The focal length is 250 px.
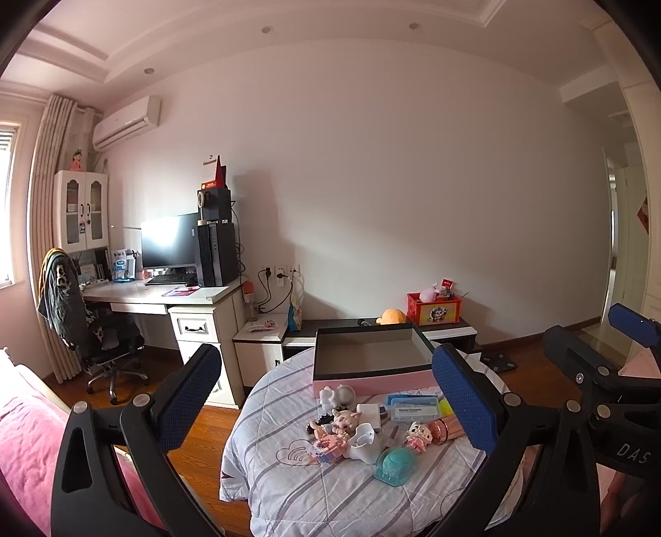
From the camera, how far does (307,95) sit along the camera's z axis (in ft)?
4.892

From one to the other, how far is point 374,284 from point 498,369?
1.151 meters

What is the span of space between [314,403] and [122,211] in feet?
7.447

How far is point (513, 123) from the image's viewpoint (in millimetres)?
1424

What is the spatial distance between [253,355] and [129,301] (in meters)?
0.838

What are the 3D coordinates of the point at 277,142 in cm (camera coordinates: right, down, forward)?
(-32.2, -87.8, 155.7)

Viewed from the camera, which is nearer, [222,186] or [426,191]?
[222,186]

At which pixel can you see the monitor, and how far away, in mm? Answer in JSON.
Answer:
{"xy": [170, 242], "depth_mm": 1545}

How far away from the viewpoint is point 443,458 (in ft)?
0.906

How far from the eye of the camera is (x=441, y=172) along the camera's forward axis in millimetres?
1545

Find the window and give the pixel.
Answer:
(8, 207)

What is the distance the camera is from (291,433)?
370 millimetres

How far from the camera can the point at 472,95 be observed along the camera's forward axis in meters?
1.413

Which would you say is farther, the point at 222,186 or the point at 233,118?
the point at 233,118

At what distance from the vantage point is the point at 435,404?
14.87 inches

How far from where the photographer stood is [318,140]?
1547 millimetres

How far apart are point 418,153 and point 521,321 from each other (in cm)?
164.8

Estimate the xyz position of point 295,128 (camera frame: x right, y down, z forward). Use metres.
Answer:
(-0.196, -0.979, 1.537)

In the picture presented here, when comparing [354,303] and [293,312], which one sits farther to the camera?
[354,303]
